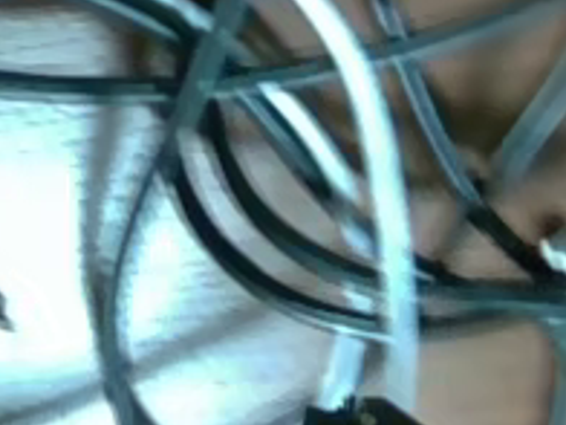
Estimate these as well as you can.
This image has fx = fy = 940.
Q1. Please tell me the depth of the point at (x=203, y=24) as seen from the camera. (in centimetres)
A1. The point at (x=203, y=24) sits about 15.8 centimetres away.

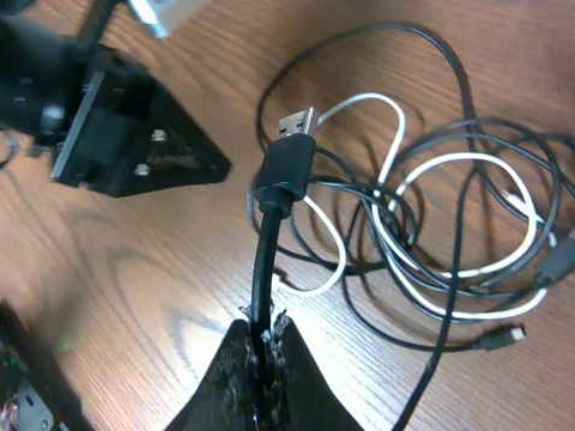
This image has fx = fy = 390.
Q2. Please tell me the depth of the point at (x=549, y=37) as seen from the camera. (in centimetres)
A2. The point at (x=549, y=37) sits about 30.2 centimetres away.

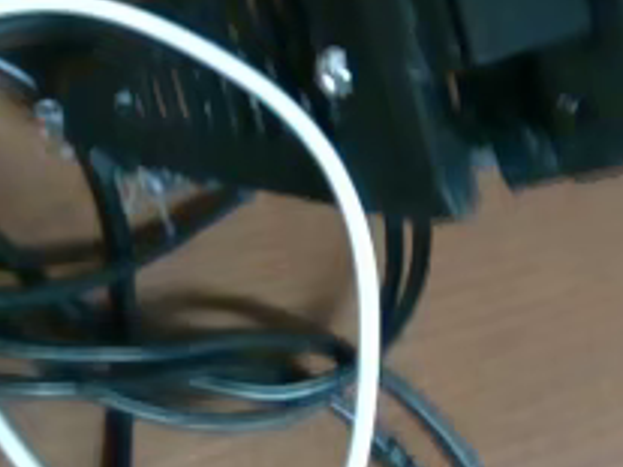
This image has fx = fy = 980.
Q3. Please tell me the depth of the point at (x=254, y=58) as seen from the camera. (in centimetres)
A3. The point at (x=254, y=58) sits about 16.2 centimetres away.

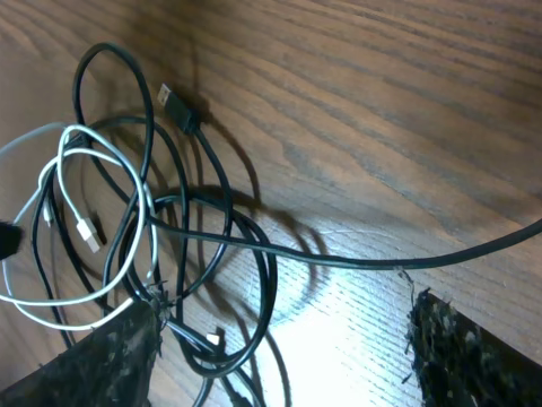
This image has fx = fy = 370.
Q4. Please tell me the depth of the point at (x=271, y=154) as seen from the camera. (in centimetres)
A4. The point at (x=271, y=154) sits about 21.8 centimetres away.

